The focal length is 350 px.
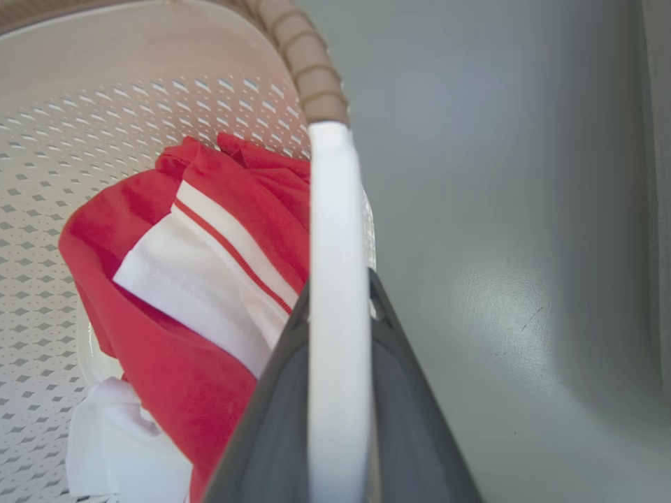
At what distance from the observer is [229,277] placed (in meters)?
0.156

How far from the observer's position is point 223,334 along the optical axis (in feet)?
0.492

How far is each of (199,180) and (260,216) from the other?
1.31 inches

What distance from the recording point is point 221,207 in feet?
0.505

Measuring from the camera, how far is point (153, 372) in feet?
0.451

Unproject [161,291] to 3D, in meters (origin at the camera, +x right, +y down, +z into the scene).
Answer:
(-0.077, 0.018, 0.148)

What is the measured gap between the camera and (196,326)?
0.148 metres

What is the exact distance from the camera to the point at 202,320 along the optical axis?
0.488ft

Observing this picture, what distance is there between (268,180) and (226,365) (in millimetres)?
89

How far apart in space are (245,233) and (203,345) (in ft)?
0.170

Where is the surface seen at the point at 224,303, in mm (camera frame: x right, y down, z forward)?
(-50, 24, 153)

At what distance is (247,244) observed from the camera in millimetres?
152

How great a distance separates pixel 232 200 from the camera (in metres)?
0.157

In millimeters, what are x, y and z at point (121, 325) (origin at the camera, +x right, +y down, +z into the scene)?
(-93, 32, 145)

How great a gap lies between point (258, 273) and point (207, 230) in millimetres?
30

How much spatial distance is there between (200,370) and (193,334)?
0.057 ft

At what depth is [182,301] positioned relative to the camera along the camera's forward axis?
0.488ft
